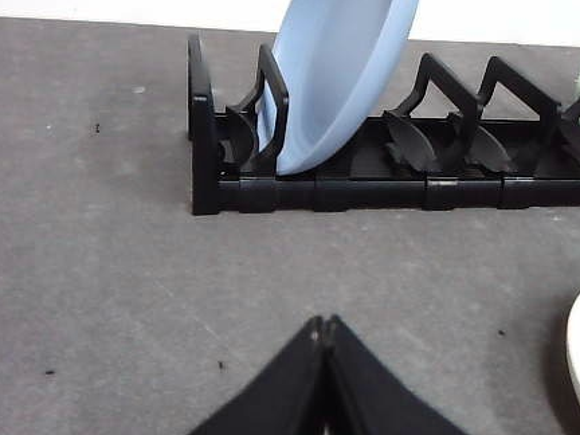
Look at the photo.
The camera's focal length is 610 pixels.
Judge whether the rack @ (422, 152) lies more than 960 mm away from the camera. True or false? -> False
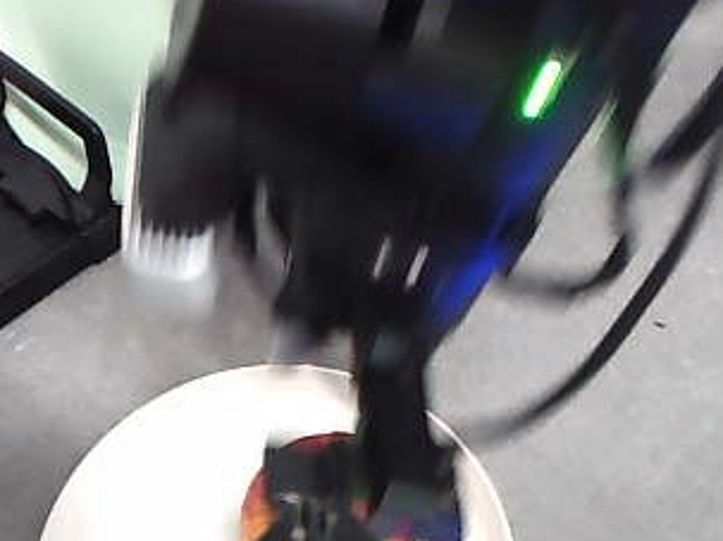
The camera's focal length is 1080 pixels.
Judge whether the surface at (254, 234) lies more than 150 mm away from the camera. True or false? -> True
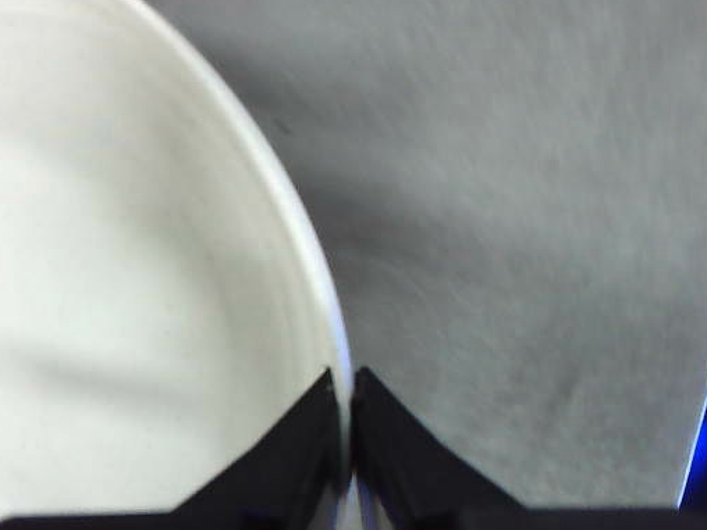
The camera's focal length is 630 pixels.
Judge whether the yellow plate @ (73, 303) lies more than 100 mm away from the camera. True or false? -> True
